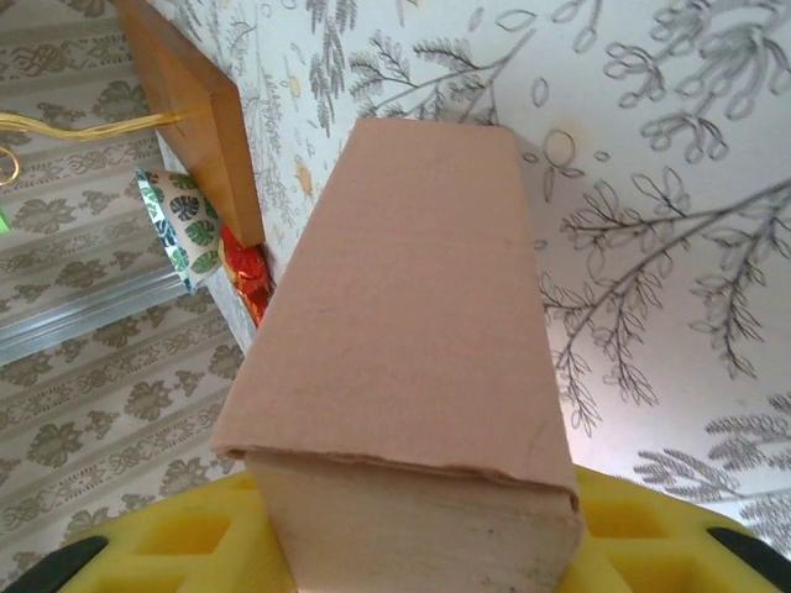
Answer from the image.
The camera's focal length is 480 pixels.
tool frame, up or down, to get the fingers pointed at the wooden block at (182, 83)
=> up
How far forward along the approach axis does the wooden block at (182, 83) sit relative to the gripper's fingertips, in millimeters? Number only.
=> 275
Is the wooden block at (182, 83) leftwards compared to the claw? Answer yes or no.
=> yes
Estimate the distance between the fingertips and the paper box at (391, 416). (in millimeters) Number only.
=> 41
